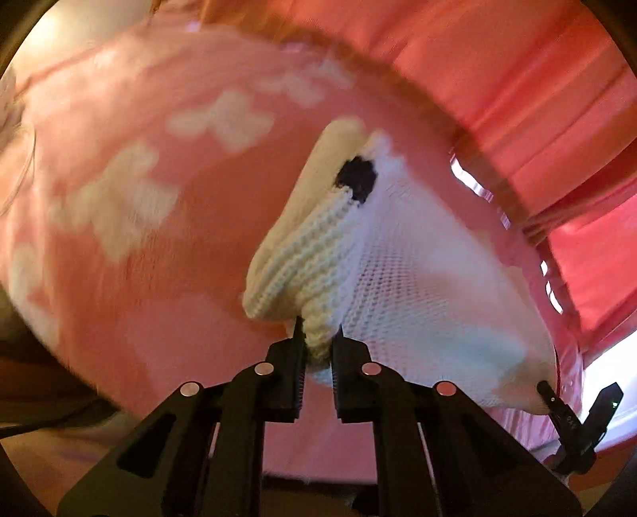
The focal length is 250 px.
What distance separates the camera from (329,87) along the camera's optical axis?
0.352 m

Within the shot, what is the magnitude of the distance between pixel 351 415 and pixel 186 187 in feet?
0.629

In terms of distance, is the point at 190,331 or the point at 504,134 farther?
the point at 504,134

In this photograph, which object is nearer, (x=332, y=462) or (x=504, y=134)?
(x=332, y=462)

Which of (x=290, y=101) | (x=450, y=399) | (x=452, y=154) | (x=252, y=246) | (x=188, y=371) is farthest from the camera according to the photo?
(x=452, y=154)

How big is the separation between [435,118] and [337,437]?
22.64 inches

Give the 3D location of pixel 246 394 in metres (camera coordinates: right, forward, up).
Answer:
(-0.022, 0.064, -0.041)

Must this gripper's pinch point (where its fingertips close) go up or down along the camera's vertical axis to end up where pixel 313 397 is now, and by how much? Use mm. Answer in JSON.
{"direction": "down", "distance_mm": 63}

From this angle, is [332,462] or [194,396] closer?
[194,396]

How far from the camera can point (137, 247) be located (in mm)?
138

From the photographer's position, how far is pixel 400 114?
0.437 m

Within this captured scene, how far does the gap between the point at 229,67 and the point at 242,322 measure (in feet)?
1.176

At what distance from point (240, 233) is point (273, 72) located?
0.995 ft

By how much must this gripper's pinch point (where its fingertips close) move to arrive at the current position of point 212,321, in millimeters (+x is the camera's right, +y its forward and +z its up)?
(-71, 17, -6)

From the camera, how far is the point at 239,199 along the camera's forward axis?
0.625 ft

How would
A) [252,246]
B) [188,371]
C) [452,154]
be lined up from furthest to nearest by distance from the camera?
1. [452,154]
2. [252,246]
3. [188,371]

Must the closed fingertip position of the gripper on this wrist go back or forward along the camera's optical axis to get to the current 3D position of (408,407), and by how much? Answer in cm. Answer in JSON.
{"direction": "back", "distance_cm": 7.2}

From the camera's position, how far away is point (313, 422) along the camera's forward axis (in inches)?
5.80

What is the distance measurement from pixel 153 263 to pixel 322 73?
44.2 centimetres

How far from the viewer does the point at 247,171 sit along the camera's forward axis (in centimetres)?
20.5

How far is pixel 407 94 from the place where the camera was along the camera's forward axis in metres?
0.409

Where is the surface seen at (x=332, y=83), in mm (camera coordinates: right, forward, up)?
(21, 364, 322)

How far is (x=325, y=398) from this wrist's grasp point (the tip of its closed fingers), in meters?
0.072

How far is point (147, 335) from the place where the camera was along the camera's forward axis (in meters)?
0.123

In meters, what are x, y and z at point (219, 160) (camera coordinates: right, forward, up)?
(-0.091, 0.195, 0.090)

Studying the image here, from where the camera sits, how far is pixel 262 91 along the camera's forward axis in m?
0.268

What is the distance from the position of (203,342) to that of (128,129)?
215 mm
